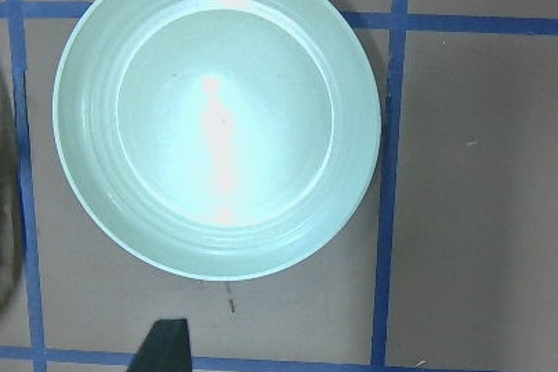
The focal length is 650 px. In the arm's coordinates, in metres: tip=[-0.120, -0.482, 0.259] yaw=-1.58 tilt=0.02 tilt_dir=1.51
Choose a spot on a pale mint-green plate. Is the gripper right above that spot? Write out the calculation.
Pale mint-green plate: at (217, 115)
Going straight down, the gripper lands at: (371, 161)
Offset right in the picture ≈ -0.096 m
Offset up in the picture ≈ 0.026 m
Picture right, in the arm's axes = (cos(yaw), sin(yaw)) = (cos(-1.58), sin(-1.58)) = (-0.009, -1.000)
Picture up, in the arm's axes = (-sin(yaw), cos(yaw)) = (1.000, -0.009)
Move = offset right × picture right + offset up × picture up = -0.096 × (-0.009, -1.000) + 0.026 × (1.000, -0.009) = (0.027, 0.096) m
New position = tip + move = (-0.120, -0.482) + (0.027, 0.096) = (-0.093, -0.386) m
Length of the move = √(0.027² + 0.096²) = 0.100 m
Lined up (within 0.02 m)? 0.100 ≥ 0.02, so no
